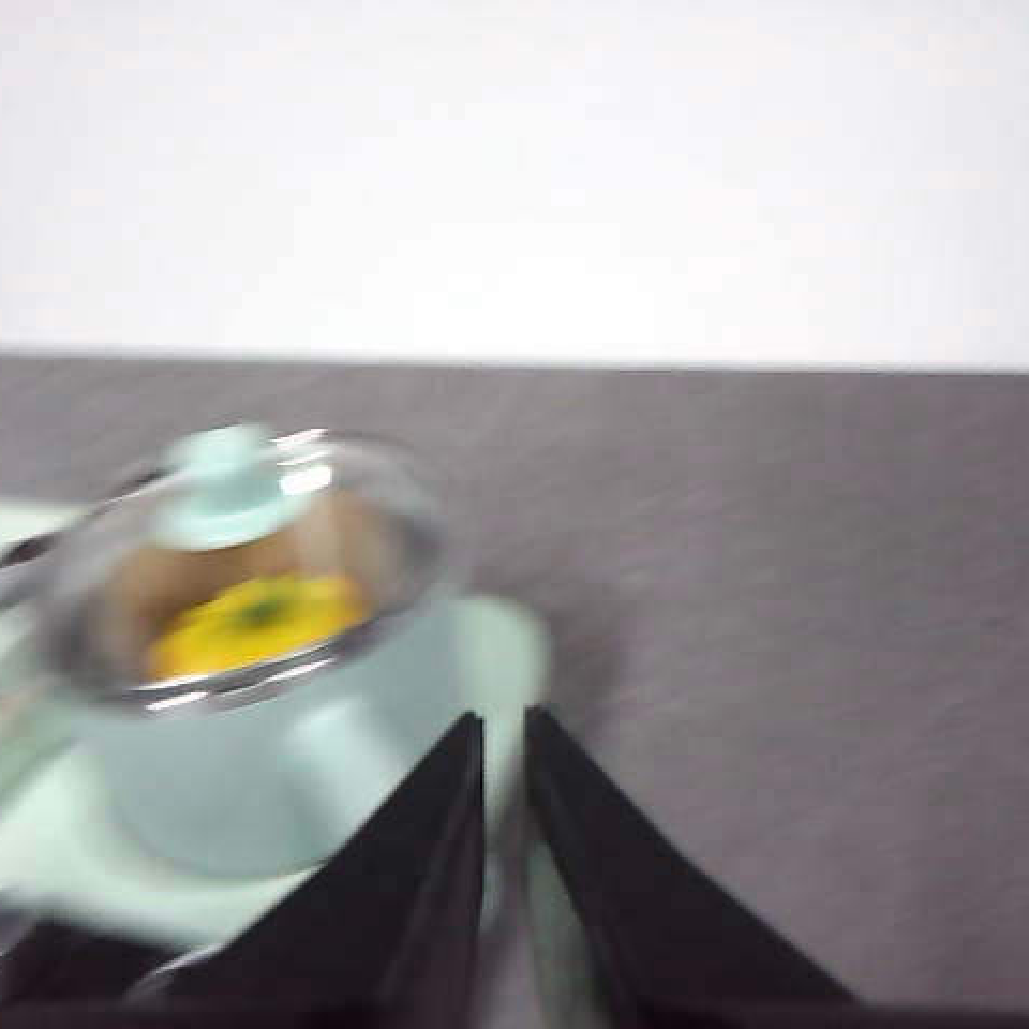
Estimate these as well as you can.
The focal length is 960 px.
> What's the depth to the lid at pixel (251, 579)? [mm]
Roughly 406 mm.
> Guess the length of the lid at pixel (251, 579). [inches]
Somewhere around 5.8 in.
